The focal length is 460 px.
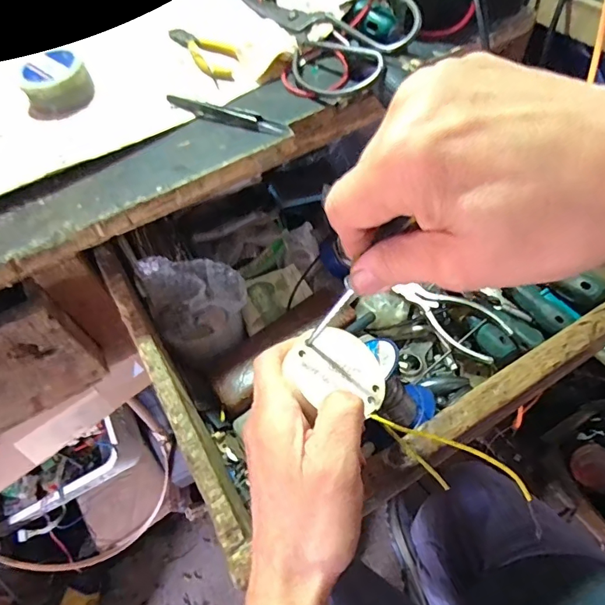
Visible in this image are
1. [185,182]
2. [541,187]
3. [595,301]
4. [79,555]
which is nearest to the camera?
[541,187]

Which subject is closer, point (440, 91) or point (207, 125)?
point (440, 91)

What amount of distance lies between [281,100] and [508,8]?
220 millimetres

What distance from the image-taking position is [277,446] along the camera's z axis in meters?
0.23

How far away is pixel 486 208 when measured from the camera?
15.0 centimetres

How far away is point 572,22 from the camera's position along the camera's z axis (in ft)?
1.40

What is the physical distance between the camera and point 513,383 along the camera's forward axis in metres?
0.32

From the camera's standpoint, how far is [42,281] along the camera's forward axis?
388 mm

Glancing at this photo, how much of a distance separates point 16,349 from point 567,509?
37.00 inches

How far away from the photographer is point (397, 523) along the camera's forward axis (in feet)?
2.81

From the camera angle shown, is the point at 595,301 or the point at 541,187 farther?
the point at 595,301

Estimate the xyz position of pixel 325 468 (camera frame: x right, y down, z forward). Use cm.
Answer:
(1.1, 8.0, 22.0)

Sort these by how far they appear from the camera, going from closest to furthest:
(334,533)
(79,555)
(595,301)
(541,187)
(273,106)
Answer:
(541,187), (334,533), (273,106), (595,301), (79,555)

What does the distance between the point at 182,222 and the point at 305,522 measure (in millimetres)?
334

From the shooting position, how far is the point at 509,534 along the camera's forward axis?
18.55 inches

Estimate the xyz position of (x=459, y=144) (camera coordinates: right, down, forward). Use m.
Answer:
(0.051, -0.051, 0.149)

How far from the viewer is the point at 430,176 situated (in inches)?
6.03

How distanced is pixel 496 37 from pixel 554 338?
274 millimetres

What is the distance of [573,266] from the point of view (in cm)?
15.5

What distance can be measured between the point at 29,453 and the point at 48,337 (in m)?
0.39

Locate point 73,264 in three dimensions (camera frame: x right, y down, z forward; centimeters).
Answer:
(-19.9, -3.3, 39.6)

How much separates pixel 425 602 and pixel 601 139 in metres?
0.82

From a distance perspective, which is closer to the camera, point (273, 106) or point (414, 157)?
point (414, 157)
